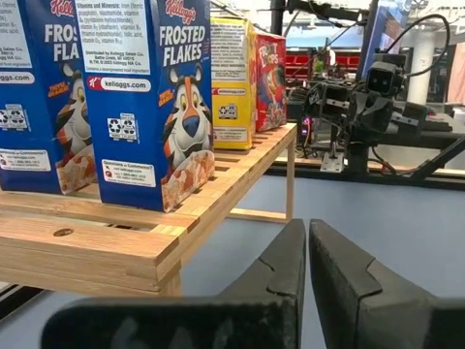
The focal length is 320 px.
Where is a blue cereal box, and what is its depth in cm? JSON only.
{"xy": [143, 35], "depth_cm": 14.5}
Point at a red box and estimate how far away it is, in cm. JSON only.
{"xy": [270, 43], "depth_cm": 40.0}
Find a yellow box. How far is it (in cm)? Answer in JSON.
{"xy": [233, 47], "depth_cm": 28.4}
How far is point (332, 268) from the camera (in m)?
0.073
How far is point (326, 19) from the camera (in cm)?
124.2
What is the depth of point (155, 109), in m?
0.156
